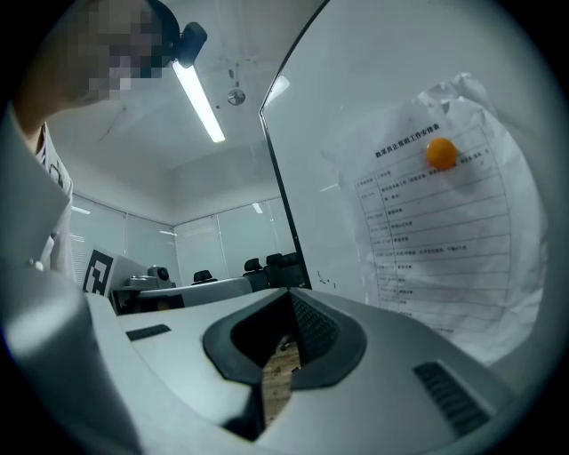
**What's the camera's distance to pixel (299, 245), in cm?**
30.7 cm.

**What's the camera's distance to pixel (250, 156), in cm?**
289.6 cm.

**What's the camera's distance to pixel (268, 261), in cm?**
247.3 cm.

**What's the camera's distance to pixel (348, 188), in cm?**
17.2 cm.

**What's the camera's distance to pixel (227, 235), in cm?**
270.3 cm.

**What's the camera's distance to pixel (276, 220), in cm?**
278.3 cm.

